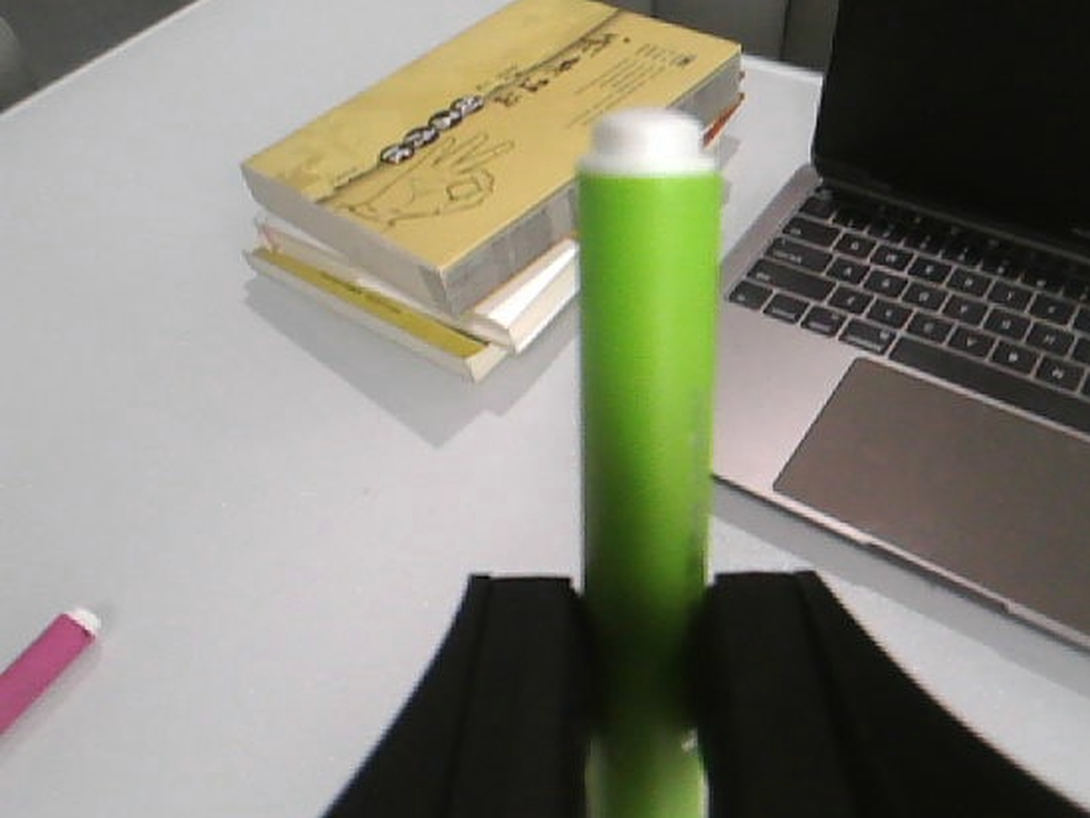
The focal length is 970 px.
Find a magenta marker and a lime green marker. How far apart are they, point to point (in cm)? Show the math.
Magenta marker: at (72, 630), depth ≈ 35.9 cm
Lime green marker: at (649, 210), depth ≈ 8.9 cm
Offset in the image plane ≈ 23.0 cm
Depth offset = 35.9 − 8.9 = 27.0 cm
Total distance = √(offset in the image plane² + depth offset²) = √(23.0² + 27.0²) = 35.5 cm
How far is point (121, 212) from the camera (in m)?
0.551
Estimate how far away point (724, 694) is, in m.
0.094
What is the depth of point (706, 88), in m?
0.490
